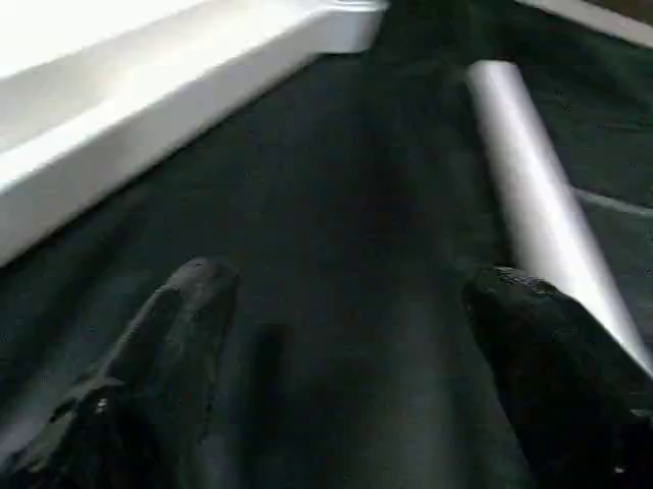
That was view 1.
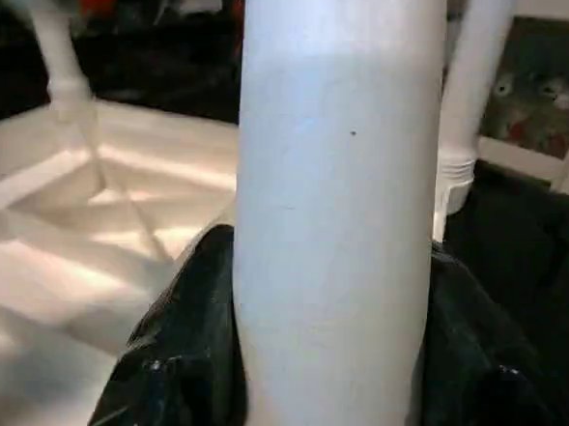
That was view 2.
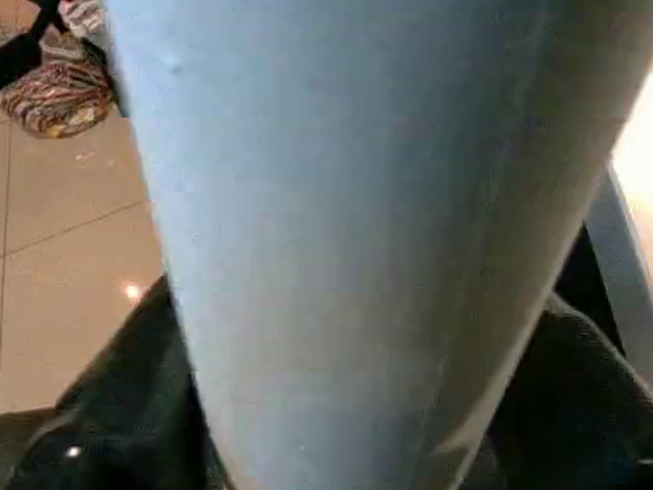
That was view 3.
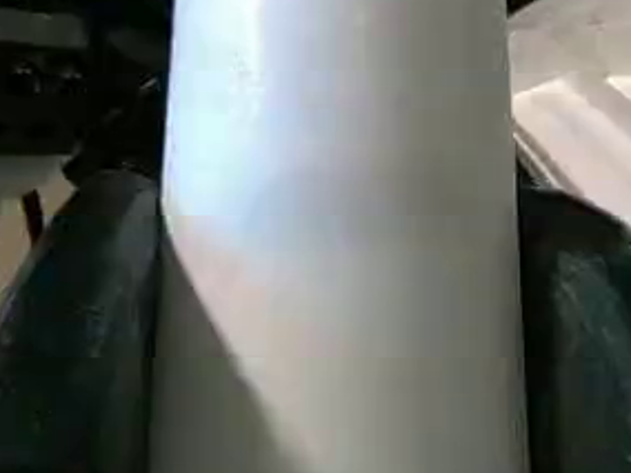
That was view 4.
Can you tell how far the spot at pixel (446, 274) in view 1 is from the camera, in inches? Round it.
8 in, roughly.
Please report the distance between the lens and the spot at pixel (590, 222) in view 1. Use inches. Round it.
Maybe 10 in.
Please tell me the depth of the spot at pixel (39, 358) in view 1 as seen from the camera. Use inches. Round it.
Close to 6 in.
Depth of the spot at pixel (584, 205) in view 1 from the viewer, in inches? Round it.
11 in from the camera.
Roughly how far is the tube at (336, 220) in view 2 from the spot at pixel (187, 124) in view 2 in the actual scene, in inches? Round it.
Just about 19 in.
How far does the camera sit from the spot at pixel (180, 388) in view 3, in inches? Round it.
It's 3 in away.
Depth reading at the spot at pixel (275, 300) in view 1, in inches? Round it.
Estimated at 7 in.
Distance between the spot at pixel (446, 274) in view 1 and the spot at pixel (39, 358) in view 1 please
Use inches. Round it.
7 in
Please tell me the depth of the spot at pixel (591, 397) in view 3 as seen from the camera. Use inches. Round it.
3 in from the camera.
